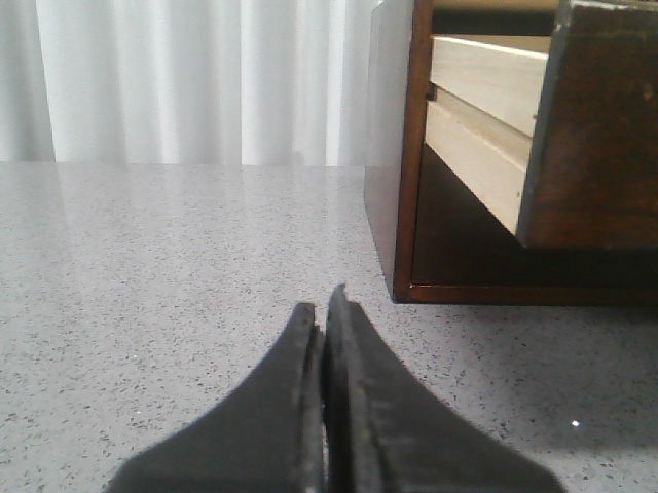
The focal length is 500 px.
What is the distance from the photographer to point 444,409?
0.251 ft

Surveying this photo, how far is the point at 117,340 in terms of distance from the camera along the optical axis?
0.308 metres

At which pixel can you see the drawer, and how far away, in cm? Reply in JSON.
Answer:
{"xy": [576, 114], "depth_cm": 15.7}

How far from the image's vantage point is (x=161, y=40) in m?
0.702

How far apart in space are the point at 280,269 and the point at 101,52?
491 millimetres

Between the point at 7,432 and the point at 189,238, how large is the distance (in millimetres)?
254

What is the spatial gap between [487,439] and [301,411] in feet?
0.088

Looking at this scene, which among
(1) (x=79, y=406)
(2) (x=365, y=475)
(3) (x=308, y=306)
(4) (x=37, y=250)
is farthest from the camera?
(4) (x=37, y=250)

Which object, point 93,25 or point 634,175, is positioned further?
point 93,25

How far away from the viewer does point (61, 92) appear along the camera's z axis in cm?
72.4

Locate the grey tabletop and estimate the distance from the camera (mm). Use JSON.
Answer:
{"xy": [155, 278], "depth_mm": 389}

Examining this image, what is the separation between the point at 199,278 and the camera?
0.390 meters

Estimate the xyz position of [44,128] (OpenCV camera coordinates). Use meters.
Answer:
(-0.422, -0.140, 0.752)

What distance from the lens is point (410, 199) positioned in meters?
0.334

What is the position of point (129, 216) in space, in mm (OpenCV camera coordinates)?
(-211, -8, 533)

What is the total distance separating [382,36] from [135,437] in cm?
34.9

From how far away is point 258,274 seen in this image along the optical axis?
400 millimetres

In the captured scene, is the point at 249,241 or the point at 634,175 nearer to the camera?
the point at 634,175

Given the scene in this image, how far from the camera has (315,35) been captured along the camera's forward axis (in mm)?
703
